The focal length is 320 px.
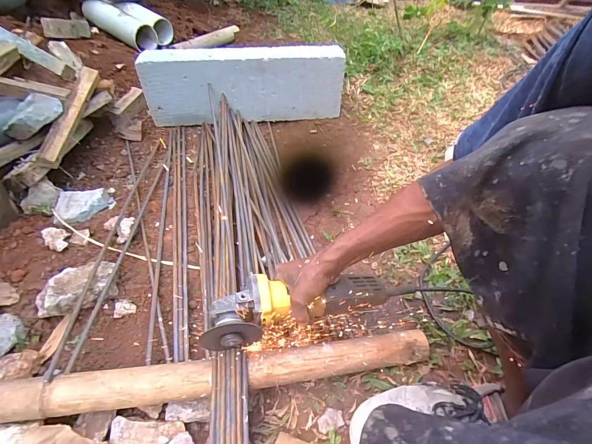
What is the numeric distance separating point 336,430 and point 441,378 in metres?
0.179

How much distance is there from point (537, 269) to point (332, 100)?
0.862 metres

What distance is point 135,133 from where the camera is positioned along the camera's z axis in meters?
0.919

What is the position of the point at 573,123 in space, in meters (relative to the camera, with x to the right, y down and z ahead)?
(0.170, -0.061, 0.196)

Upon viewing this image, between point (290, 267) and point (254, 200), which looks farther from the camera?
point (254, 200)

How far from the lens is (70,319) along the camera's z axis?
1.795ft

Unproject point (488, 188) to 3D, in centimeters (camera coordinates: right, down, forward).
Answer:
(13.8, -2.4, 22.9)

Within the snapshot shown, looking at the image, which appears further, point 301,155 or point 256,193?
point 301,155

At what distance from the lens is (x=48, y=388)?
16.24 inches

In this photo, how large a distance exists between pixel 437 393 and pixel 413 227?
0.234 meters

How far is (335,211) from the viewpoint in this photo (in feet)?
2.502

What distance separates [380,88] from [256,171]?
0.622m

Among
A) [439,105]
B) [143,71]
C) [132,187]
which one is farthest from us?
[439,105]

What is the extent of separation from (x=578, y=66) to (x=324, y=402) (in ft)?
1.575

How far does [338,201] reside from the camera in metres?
0.780

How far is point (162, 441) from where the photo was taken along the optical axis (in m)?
0.434

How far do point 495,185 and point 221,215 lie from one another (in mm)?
465

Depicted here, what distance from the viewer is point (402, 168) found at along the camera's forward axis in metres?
0.879

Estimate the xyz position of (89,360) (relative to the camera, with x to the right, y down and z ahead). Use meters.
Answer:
(-0.329, 0.221, 0.508)

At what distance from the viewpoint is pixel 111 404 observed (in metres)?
0.420

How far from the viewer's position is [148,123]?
3.231 feet

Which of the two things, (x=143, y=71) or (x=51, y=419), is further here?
(x=143, y=71)

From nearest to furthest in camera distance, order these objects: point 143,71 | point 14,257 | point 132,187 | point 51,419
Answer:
1. point 51,419
2. point 14,257
3. point 132,187
4. point 143,71
